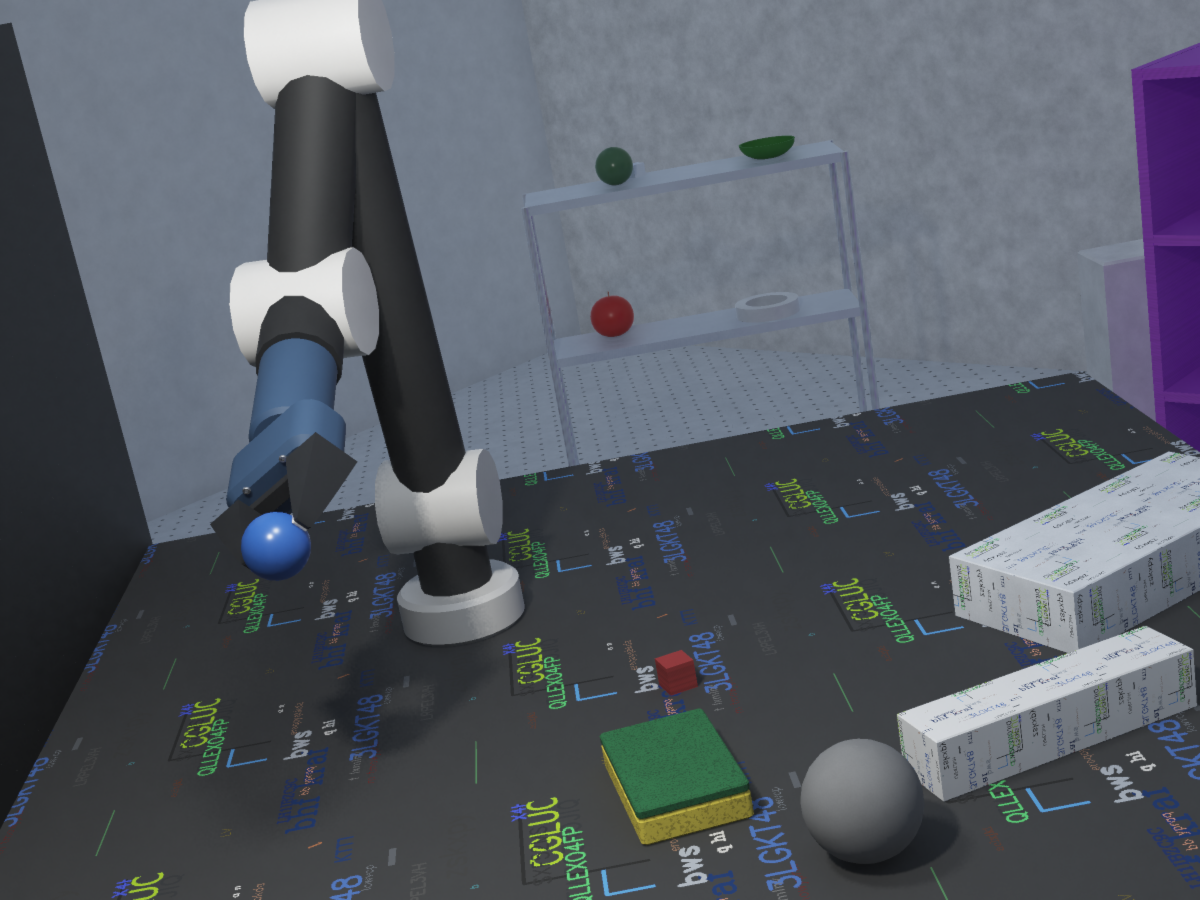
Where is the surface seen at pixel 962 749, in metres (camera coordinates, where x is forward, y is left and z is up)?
(0.945, -0.207, -0.171)

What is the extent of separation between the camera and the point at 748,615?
124.0cm

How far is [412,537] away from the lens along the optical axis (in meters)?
1.266

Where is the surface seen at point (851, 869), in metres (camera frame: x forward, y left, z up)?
(0.902, -0.137, -0.229)

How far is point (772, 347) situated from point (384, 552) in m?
3.471

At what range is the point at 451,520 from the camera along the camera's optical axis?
4.113 ft

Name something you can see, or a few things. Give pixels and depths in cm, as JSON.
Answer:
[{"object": "ball", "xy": [862, 801], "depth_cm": 87.0}, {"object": "box", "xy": [1047, 711], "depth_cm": 96.2}]

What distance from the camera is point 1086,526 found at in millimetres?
1172

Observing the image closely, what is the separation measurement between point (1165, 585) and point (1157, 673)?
0.516 feet

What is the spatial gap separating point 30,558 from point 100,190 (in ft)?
10.060

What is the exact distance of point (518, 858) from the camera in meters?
0.970

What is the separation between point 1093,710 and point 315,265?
578mm

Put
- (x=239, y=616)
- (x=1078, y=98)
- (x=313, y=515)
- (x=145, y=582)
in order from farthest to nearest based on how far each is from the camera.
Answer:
(x=1078, y=98) > (x=145, y=582) > (x=239, y=616) > (x=313, y=515)

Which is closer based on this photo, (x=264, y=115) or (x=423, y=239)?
(x=264, y=115)

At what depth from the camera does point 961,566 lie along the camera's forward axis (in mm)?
1157

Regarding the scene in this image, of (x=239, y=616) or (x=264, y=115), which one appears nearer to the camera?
(x=239, y=616)

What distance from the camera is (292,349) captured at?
1071mm

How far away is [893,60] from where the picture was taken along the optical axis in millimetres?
4273
